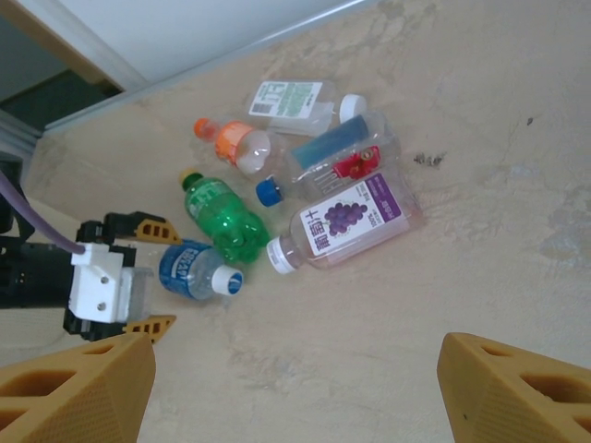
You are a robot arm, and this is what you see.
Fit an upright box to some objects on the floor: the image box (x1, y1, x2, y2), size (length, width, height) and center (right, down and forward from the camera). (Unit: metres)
1. grape juice bottle: [267, 168, 423, 274], [0.153, 0.062, 0.043], [0.049, 0.010, 0.377] m
2. clear bottle white cap: [267, 237, 296, 274], [0.032, 0.017, 0.043], [-0.011, 0.042, 0.394] m
3. grape juice bottle: [256, 111, 400, 207], [0.160, 0.073, 0.056], [0.034, -0.061, 0.408] m
4. clear bottle white cap: [211, 265, 244, 296], [0.030, 0.023, 0.046], [-0.069, 0.070, 0.409] m
5. clear bottle white cap: [339, 94, 368, 124], [0.032, 0.023, 0.042], [0.071, -0.123, 0.424] m

